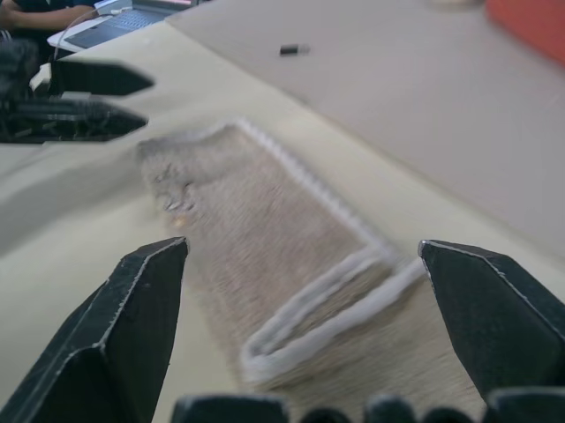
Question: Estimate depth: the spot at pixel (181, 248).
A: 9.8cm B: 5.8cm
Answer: A

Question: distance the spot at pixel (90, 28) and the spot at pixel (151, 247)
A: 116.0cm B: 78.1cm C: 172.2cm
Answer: A

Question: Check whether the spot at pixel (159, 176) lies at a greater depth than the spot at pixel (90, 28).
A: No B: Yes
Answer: A

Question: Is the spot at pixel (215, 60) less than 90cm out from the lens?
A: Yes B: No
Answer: A

